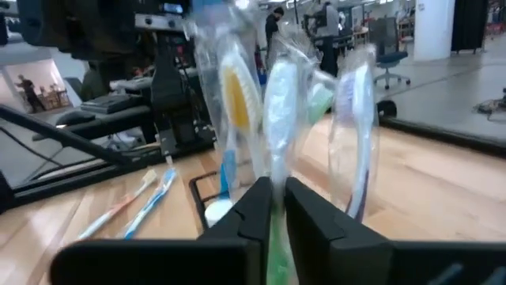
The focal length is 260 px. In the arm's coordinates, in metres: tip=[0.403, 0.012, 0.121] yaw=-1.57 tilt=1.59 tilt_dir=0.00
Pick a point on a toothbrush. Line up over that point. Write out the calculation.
Toothbrush: pixel (150, 177)
Going straight down, the gripper lands at: (277, 186)
Offset right in the image ≈ -0.231 m
Offset up in the image ≈ 0.327 m
Image right, in the arm's axes = (cos(yaw), sin(yaw)) = (cos(-1.57), sin(-1.57)) = (0.001, -1.000)
Image up, in the arm's axes = (-sin(yaw), cos(yaw)) = (1.000, 0.001)
Move = offset right × image right + offset up × image up = -0.231 × (0.001, -1.000) + 0.327 × (1.000, 0.001) = (0.327, 0.231) m
Target = tip + move = (0.403, 0.012) + (0.327, 0.231) = (0.730, 0.243) m
Distance to move = √(0.327² + 0.231²) = 0.400 m
Lined up to begin with (within 0.02 m)? 0.400 ≥ 0.02, so no
